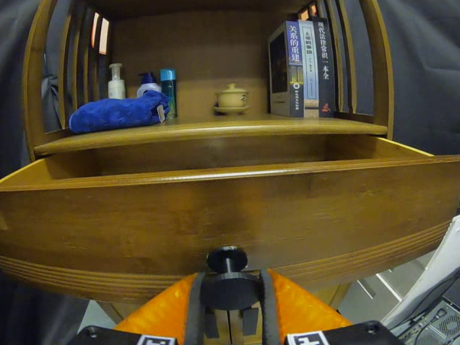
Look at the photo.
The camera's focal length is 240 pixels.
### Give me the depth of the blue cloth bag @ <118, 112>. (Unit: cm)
37.5 centimeters or so.

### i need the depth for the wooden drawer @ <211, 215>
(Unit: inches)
Estimated at 5.6 inches.

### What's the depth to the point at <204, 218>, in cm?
Approximately 14.2 centimeters.

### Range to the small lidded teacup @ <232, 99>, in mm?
The depth is 543 millimeters.

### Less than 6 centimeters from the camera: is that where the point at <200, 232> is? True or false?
False.

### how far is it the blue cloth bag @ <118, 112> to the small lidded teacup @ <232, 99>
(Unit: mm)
Just about 275 millimeters.

